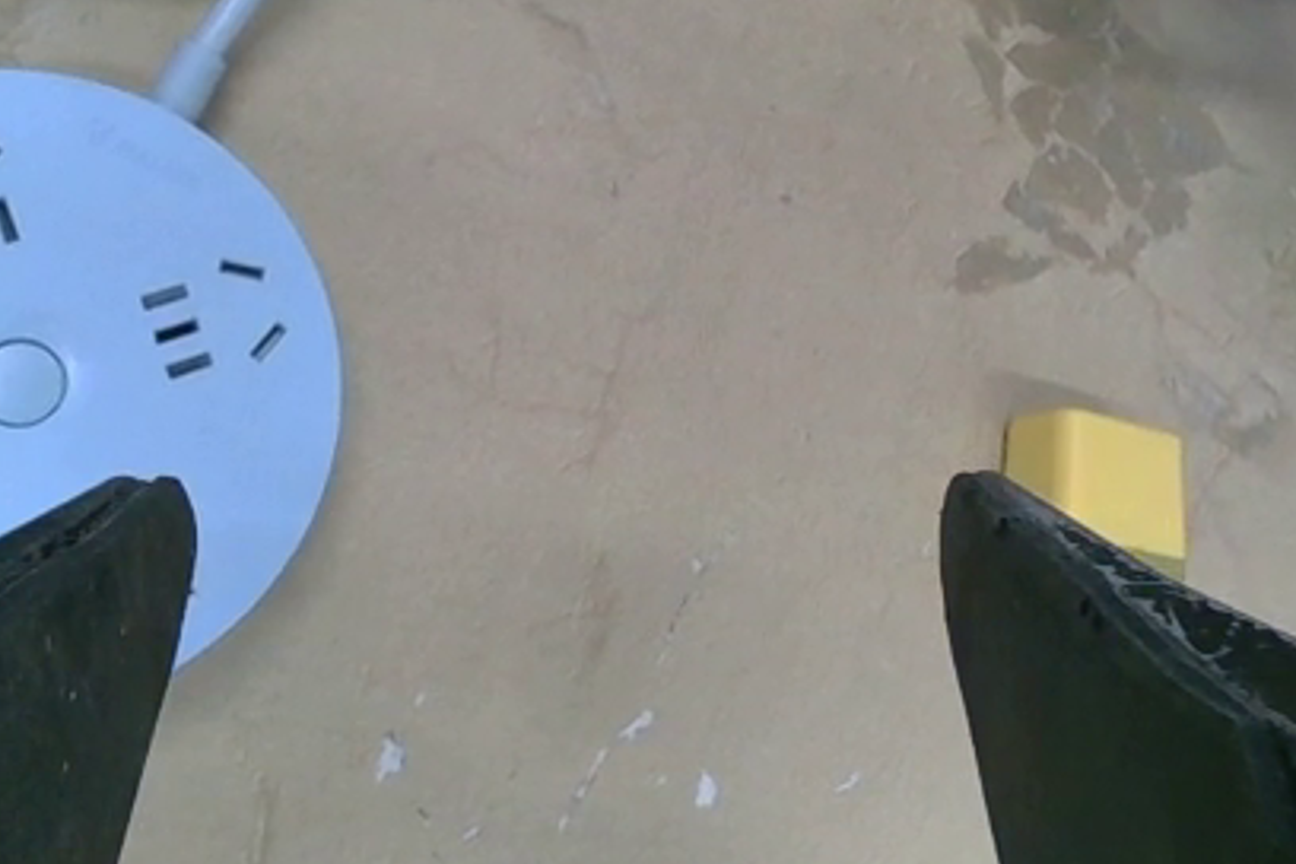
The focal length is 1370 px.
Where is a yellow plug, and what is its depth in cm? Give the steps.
Pixel: (1091, 462)
Edge pixels: (1017, 417), (1182, 512)
Apparent span = √((1182 − 1017)² + (512 − 417)²) = 190 px
Physical span ≈ 4.6 cm
Distance = focal length × physical span / apparent span = 1370 × 4.6 / 190 = 33.2 cm
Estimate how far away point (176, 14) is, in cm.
27.5
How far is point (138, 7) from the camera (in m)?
0.27
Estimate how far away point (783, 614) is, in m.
0.31
